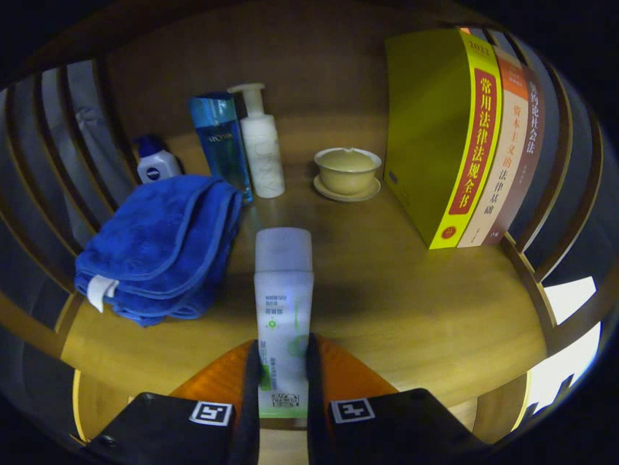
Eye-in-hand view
The countertop @ [394, 302] is it farther from camera than the towel @ [161, 244]? Yes
Which of these two is further from the camera: the point at [156, 247], the tube @ [283, 296]? point at [156, 247]
Does the point at [440, 270] sit beyond the 200 mm mark from the camera? Yes
Of the point at [322, 412] and the point at [431, 312], which sits deeper in the scene? point at [431, 312]
What distance is there between the point at [322, 412] and the point at [355, 278] in millimetres? No need to be exact. 237
Work out how far the point at [355, 278] is from the camera's viewpoint. I need it in millimetres. No need to be exact. 292
Q: distance between the countertop @ [394, 302] and the tube @ [283, 296] in millimetres? No need to be exact. 193
